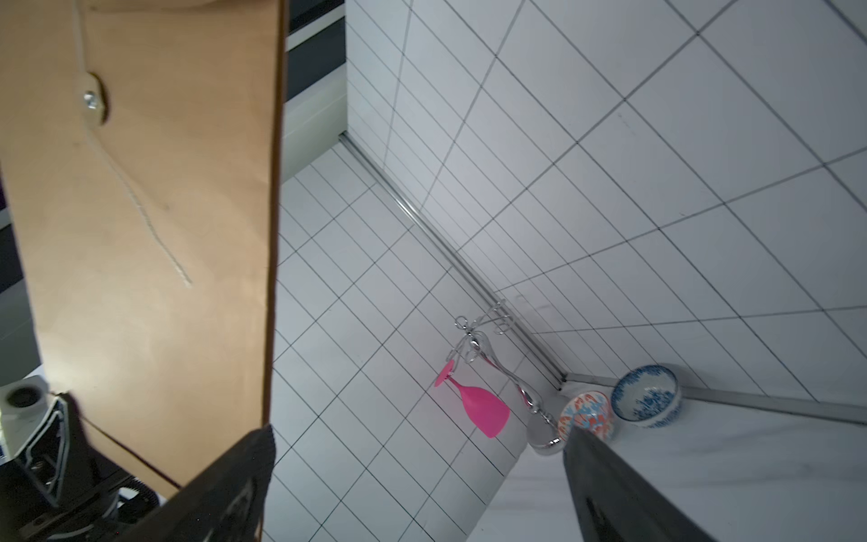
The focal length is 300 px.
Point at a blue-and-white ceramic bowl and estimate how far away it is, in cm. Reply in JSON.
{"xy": [648, 396], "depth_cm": 57.9}
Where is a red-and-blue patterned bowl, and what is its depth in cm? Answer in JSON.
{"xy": [586, 416], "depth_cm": 66.1}
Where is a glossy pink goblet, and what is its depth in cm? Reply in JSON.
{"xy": [479, 408], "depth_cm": 70.7}
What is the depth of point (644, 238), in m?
0.43
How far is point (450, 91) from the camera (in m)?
0.52
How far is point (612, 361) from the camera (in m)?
0.69
